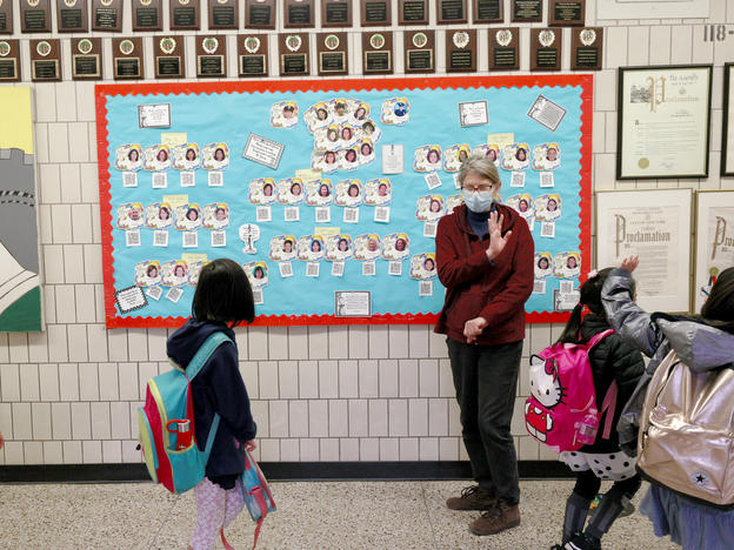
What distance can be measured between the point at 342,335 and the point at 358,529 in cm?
91

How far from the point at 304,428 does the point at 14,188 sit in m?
1.88

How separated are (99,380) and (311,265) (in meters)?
1.26

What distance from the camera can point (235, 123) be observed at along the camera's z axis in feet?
9.38

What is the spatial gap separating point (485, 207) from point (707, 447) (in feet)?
4.30

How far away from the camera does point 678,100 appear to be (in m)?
2.76

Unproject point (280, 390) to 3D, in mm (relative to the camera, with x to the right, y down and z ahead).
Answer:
(-444, 597, 2982)

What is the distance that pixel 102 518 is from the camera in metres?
2.64

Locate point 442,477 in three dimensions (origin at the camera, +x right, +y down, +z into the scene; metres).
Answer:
(0.39, 1.05, 2.97)

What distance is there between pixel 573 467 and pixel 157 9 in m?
2.75

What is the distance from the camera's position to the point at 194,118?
9.40ft

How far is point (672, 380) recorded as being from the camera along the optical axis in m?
1.47

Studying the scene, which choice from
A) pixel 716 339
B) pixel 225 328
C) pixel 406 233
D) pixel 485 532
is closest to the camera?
pixel 716 339

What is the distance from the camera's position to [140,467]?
3.04 metres

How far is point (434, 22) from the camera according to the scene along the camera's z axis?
9.13 ft

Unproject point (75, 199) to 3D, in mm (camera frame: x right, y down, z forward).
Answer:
(-1464, -382, 2945)

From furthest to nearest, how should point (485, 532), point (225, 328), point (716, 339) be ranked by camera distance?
point (485, 532)
point (225, 328)
point (716, 339)

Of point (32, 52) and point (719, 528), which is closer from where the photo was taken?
point (719, 528)

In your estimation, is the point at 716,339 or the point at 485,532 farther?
the point at 485,532

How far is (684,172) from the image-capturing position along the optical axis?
280 centimetres

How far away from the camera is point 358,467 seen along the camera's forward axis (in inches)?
118

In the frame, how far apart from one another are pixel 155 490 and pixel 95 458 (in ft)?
1.34

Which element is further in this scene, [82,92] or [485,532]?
[82,92]
